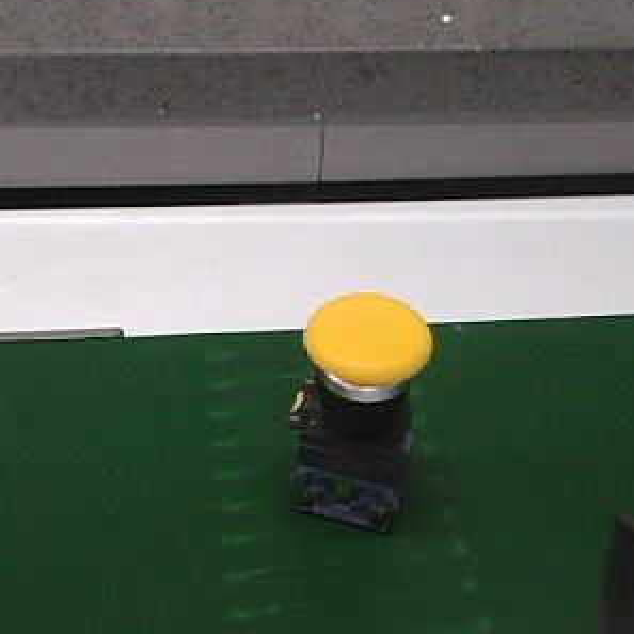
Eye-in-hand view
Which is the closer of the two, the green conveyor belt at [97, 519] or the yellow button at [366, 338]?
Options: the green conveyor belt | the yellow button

the yellow button

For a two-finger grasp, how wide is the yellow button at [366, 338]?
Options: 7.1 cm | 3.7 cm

3.7 cm

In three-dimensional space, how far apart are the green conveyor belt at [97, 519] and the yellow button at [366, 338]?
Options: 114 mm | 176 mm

114 mm

